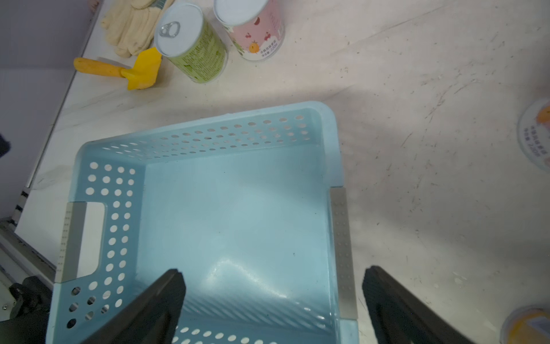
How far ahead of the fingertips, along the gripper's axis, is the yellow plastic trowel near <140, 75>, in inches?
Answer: 12.1 in in the pointing direction.
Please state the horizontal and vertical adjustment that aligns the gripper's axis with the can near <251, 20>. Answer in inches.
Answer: Shift 1.0 in left and 5.1 in up.
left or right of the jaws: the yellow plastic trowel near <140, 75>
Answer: Left for the yellow plastic trowel near <140, 75>.
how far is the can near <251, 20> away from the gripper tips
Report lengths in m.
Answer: approx 0.238 m
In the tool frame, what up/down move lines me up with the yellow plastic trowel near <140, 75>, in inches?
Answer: The gripper should go 2.8 in up.
